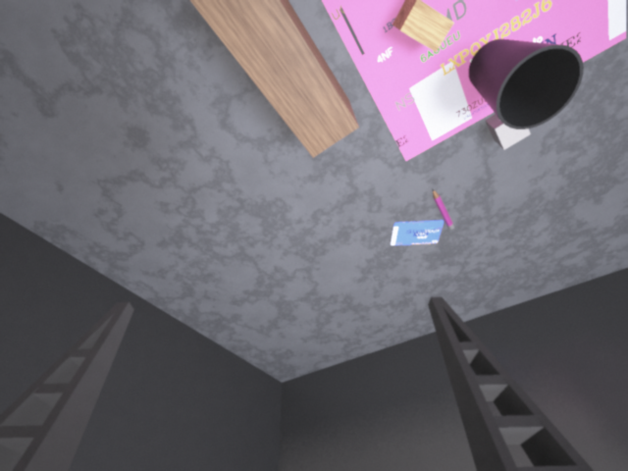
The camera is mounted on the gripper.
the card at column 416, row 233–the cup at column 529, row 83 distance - 10.7 inches.
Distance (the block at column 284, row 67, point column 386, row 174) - 9.4 inches.
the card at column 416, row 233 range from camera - 22.2 inches.
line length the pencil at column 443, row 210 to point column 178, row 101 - 16.7 inches.
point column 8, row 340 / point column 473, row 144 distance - 28.1 inches.
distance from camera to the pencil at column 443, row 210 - 20.5 inches.
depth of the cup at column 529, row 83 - 14.2 inches.
